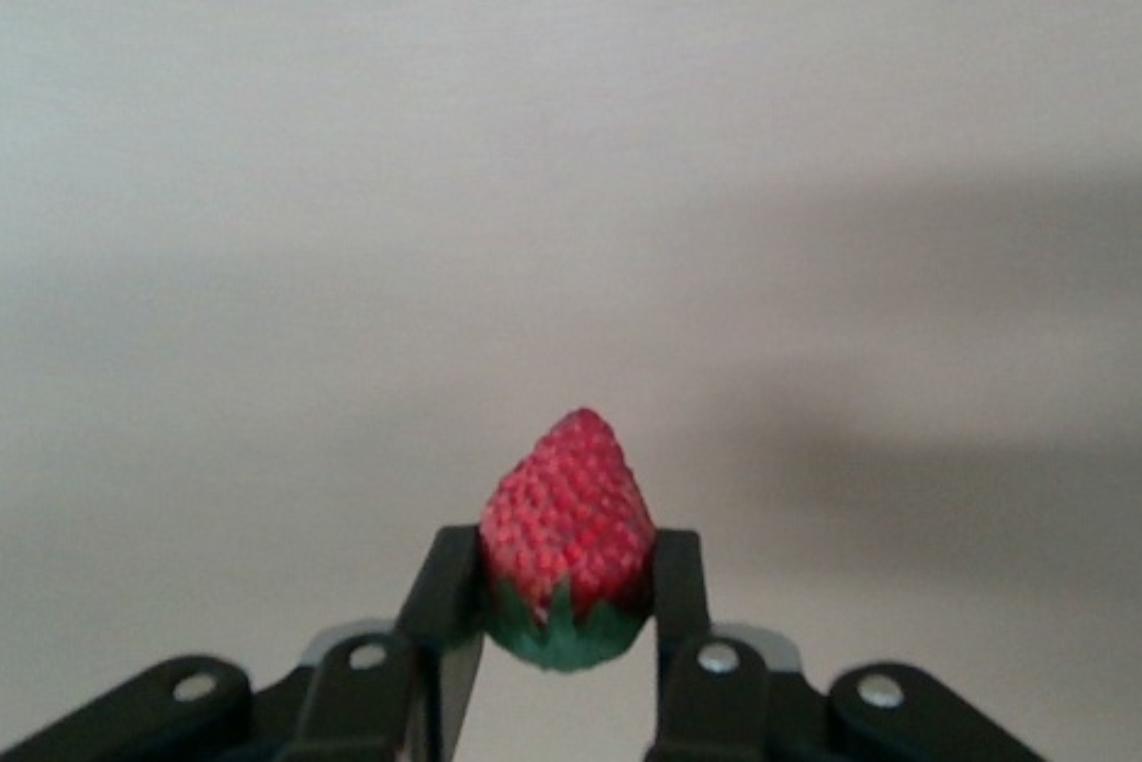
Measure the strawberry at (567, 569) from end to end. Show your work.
Physical size ≈ 4.0 cm
Edges: (567, 417), (567, 670)
Apparent size = 670 - 417 = 253 px
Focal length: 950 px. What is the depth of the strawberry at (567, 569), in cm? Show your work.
Distance from the camera = focal length × physical size / apparent size = 950 × 4.0 / 253 = 15.0 cm
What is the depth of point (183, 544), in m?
0.287
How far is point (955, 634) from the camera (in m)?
0.240
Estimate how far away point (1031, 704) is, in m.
0.239
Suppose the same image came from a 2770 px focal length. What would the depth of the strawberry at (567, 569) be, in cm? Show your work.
Distance from the camera = focal length × physical size / apparent size = 2770 × 4.0 / 253 = 43.8 cm
